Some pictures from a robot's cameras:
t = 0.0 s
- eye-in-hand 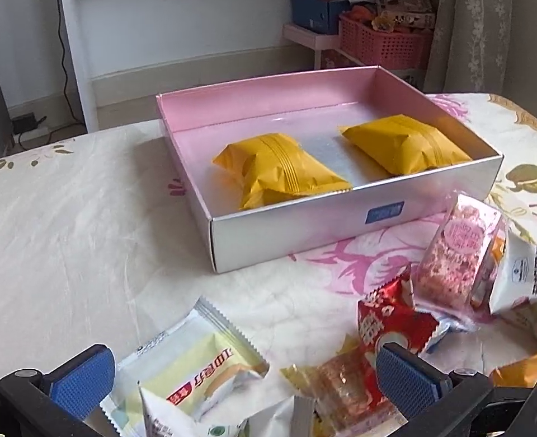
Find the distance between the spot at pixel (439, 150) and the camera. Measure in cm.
Roughly 31.7 cm.
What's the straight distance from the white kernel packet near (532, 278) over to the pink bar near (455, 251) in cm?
Roughly 5.5 cm.
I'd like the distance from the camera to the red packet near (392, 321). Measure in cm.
Roughly 18.8 cm.
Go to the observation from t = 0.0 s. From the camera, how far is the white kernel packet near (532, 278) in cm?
Roughly 22.0 cm.
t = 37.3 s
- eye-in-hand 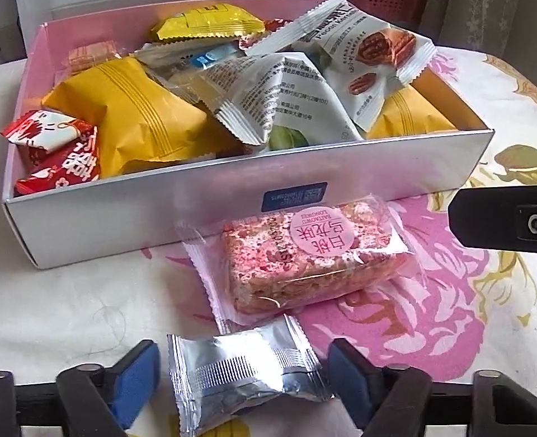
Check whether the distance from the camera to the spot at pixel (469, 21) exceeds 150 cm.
Nope.
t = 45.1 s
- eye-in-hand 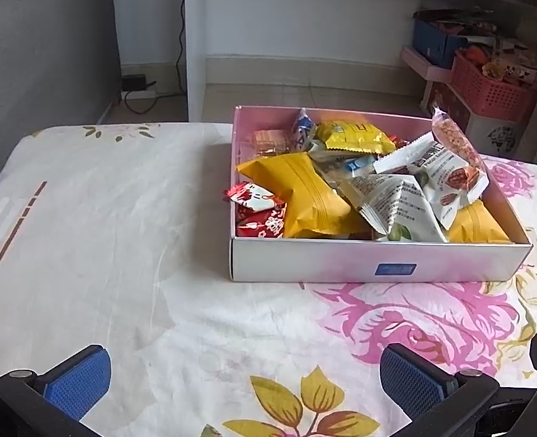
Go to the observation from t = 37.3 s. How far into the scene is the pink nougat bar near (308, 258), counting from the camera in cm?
Roughly 16.5 cm.
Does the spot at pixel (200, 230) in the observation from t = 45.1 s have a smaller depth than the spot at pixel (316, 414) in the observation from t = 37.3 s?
Nope.
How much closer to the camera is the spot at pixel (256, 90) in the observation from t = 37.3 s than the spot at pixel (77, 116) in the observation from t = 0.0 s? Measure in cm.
88.1 cm.
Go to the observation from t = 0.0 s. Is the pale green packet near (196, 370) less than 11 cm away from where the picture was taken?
Nope.
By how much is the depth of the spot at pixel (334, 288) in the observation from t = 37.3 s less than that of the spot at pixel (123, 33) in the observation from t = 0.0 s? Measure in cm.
89.8 cm.
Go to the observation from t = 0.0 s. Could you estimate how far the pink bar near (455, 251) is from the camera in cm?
Roughly 24.4 cm.
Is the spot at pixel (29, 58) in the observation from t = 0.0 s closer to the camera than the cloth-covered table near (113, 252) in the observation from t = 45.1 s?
Nope.
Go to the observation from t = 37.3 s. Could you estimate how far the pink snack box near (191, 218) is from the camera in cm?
Roughly 18.4 cm.
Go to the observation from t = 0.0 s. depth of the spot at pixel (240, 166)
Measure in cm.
Roughly 30.8 cm.
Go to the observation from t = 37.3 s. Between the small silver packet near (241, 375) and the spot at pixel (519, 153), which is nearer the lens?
The small silver packet near (241, 375).
